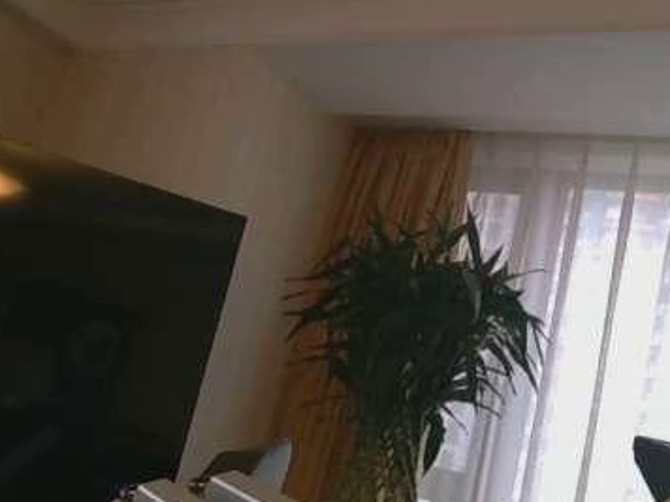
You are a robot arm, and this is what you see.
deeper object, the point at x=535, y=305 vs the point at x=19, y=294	The point at x=535, y=305.
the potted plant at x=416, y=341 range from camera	2.0 m.
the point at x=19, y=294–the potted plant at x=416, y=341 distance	1.1 m.
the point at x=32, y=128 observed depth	2.9 m.
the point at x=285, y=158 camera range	2.8 m.
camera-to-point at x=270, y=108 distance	2.7 m.
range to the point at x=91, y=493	2.0 m.
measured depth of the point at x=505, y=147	2.9 m.
